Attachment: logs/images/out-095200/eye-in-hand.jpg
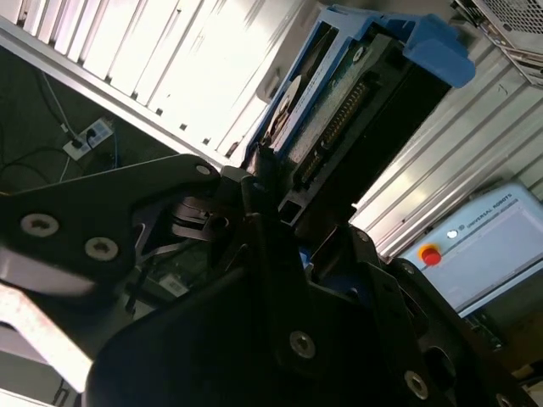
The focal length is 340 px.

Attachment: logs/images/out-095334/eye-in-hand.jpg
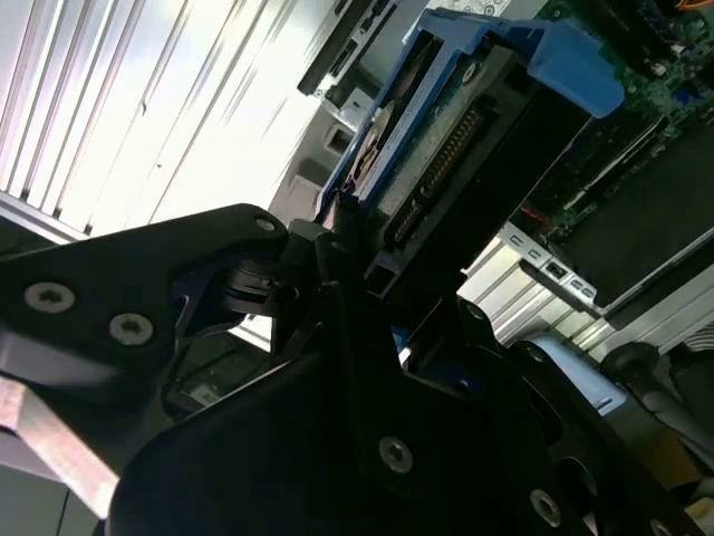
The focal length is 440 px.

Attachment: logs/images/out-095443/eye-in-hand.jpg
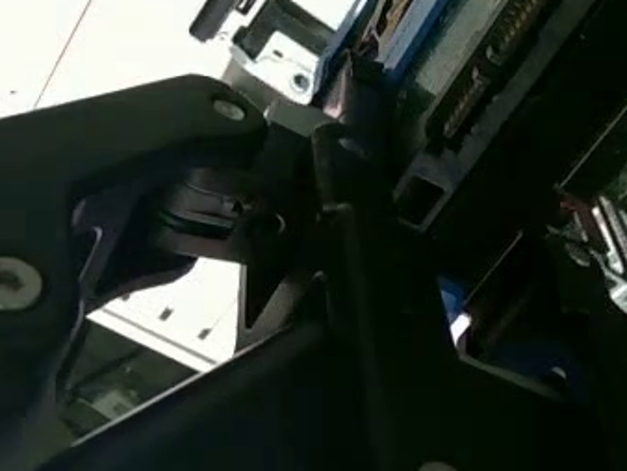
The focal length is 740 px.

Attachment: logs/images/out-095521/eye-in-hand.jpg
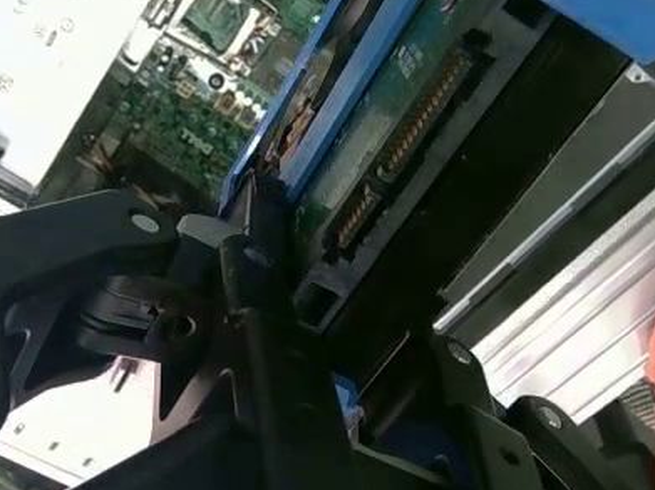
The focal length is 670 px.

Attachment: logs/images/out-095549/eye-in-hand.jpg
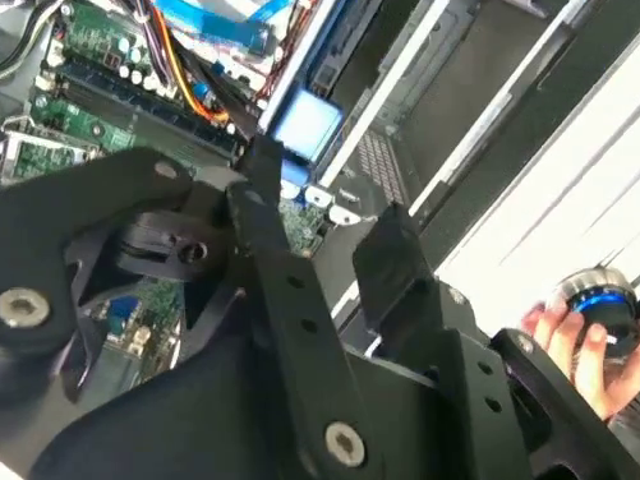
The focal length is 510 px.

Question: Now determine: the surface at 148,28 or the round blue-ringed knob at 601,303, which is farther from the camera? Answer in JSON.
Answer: {"value": "round blue-ringed knob at 601,303"}

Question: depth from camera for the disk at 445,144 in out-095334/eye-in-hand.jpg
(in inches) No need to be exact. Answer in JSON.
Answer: {"value_in": 4}

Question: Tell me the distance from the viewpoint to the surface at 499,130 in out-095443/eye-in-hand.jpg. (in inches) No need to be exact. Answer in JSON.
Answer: {"value_in": 4}

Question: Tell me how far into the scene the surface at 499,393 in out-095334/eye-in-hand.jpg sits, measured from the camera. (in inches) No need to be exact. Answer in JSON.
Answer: {"value_in": 4}

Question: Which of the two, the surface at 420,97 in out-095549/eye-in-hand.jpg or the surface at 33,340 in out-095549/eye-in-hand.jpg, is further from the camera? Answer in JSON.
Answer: {"value": "surface at 420,97 in out-095549/eye-in-hand.jpg"}

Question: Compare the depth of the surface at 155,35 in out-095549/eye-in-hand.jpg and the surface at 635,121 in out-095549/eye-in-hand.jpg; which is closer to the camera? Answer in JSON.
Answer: {"value": "surface at 155,35 in out-095549/eye-in-hand.jpg"}

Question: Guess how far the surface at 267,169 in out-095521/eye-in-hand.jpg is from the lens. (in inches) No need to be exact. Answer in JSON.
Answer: {"value_in": 7}

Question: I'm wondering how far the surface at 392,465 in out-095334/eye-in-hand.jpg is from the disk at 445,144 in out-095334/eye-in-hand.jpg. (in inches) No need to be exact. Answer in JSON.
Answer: {"value_in": 3}

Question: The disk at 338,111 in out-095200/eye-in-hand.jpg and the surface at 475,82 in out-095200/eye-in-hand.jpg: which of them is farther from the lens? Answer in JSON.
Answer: {"value": "surface at 475,82 in out-095200/eye-in-hand.jpg"}

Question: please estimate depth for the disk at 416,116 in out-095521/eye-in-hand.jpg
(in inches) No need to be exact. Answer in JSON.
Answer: {"value_in": 4}

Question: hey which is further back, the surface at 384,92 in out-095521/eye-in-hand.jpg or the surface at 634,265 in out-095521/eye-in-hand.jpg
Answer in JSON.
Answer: {"value": "surface at 634,265 in out-095521/eye-in-hand.jpg"}

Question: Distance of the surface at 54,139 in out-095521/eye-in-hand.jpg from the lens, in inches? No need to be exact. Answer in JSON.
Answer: {"value_in": 14}

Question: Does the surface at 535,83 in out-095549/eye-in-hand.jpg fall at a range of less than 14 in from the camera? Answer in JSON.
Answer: {"value": true}

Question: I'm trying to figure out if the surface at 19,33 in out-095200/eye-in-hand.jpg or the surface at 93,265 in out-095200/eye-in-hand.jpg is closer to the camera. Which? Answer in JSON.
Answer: {"value": "surface at 93,265 in out-095200/eye-in-hand.jpg"}

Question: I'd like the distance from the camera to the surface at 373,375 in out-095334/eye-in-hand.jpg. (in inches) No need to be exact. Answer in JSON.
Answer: {"value_in": 3}

